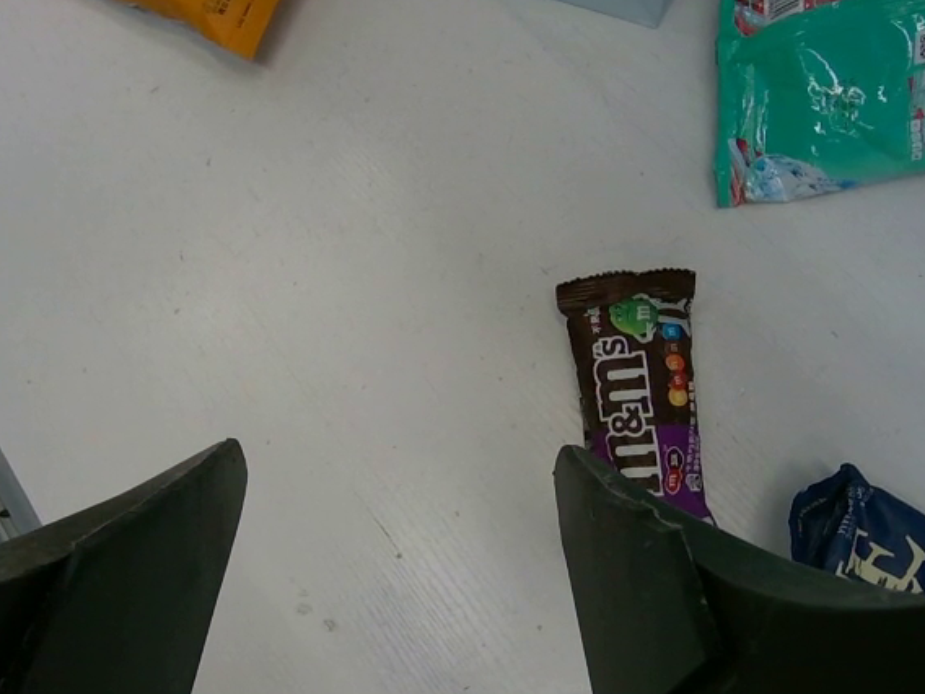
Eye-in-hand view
[request] need to line the fingers up with the dark blue packet, which way, left or right? Reply in plain English.
[reply] Going by the photo, right.
[request] Measure the gap from the fingertips to the small brown bar. Roughly is fine. Reply in plain English.
[reply] My estimate: 0.16 m.
[request] Tell me whether the jaws would still fall short of the teal pouch once pushed 0.43 m along their axis.
[reply] No.
[request] Along the direction of approach, how far does the dark blue packet lie ahead of the tips? Roughly is fine. Reply in plain English.
[reply] Around 0.03 m to go.
[request] Is the teal pouch left or right of the gripper, and by how much? Roughly is fine. Reply in plain English.
[reply] 0.18 m to the right, roughly.
